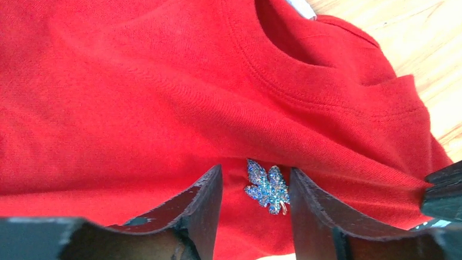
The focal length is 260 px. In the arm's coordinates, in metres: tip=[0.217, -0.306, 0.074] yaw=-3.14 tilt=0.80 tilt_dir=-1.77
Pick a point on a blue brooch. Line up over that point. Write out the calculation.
Blue brooch: at (268, 190)
Going straight down, the gripper lands at: (249, 166)
Offset right in the image: about 0.012 m
Offset up in the image: about -0.016 m
Image right, in the arm's axes = (cos(yaw), sin(yaw)) = (cos(-3.14), sin(-3.14)) = (-1.000, -0.002)
Image up, in the arm's axes = (-sin(yaw), cos(yaw)) = (0.002, -1.000)
Move = offset right * image right + offset up * image up = 0.012 * (-1.000, -0.002) + (-0.016) * (0.002, -1.000) = (-0.012, 0.016) m
Target = tip + move = (0.217, -0.306) + (-0.012, 0.016) = (0.205, -0.290) m
Length of the move = sqrt((-0.012)^2 + 0.016^2) = 0.02000 m
Lined up already (within 0.02 m)? 0.02000 >= 0.02, so no
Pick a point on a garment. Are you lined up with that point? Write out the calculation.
Garment: at (160, 86)
Going straight down, the gripper lands at: (249, 166)
Offset right in the image: about -0.055 m
Offset up in the image: about 0.049 m
Image right, in the arm's axes = (cos(yaw), sin(yaw)) = (cos(-3.14), sin(-3.14)) = (-1.000, -0.002)
Image up, in the arm's axes = (-sin(yaw), cos(yaw)) = (0.002, -1.000)
Move = offset right * image right + offset up * image up = -0.055 * (-1.000, -0.002) + 0.049 * (0.002, -1.000) = (0.055, -0.049) m
Target = tip + move = (0.217, -0.306) + (0.055, -0.049) = (0.272, -0.355) m
Length of the move = sqrt(0.055^2 + (-0.049)^2) = 0.074 m
Lined up (within 0.02 m)? 0.074 >= 0.02, so no
